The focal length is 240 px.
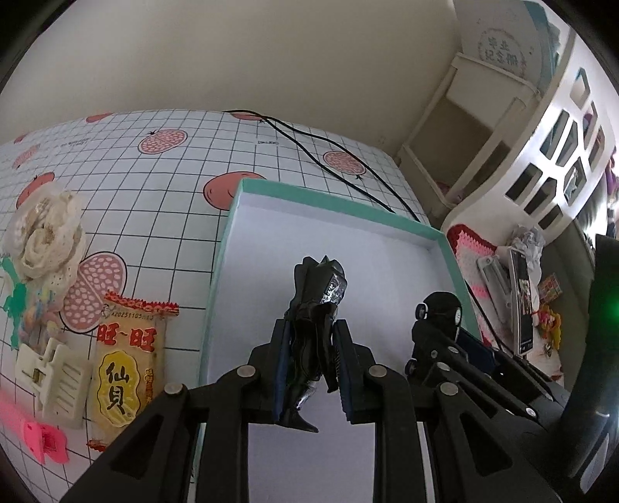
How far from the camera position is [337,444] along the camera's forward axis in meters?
0.120

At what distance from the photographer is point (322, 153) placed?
0.318 meters

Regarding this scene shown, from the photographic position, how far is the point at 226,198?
0.211 metres

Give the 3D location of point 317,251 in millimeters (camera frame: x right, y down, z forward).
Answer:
(8, -13, 204)

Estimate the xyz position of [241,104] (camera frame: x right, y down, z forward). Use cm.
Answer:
(-12.9, -31.5, 37.1)

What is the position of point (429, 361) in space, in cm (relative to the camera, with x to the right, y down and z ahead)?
(8.3, 6.6, 14.0)

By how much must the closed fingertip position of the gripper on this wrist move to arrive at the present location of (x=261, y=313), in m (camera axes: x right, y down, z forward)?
(-0.032, -0.003, 0.027)

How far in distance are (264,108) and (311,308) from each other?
0.435 meters

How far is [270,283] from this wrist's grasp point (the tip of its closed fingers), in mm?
55

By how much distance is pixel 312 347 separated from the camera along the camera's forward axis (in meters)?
0.110

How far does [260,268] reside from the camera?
17.7 cm

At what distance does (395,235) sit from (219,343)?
20.4 centimetres

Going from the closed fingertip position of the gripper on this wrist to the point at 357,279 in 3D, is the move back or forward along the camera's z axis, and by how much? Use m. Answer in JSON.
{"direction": "forward", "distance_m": 0.071}

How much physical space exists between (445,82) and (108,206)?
23.31 inches

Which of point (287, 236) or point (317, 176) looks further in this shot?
point (317, 176)

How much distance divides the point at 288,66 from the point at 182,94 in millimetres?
211

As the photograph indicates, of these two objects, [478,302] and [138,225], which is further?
[478,302]

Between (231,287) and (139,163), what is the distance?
19.5cm

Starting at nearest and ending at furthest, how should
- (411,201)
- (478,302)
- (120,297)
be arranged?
1. (120,297)
2. (478,302)
3. (411,201)

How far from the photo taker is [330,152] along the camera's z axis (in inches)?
12.88

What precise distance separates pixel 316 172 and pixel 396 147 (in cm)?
32.2

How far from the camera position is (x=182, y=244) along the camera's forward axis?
0.554 feet

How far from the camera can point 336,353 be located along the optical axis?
10.1 cm

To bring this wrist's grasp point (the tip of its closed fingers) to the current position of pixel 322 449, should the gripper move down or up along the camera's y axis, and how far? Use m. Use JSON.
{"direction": "down", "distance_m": 0.080}

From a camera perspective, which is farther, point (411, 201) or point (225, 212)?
point (411, 201)

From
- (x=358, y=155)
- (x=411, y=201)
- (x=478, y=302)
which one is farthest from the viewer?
(x=358, y=155)

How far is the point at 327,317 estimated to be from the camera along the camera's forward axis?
0.382 ft
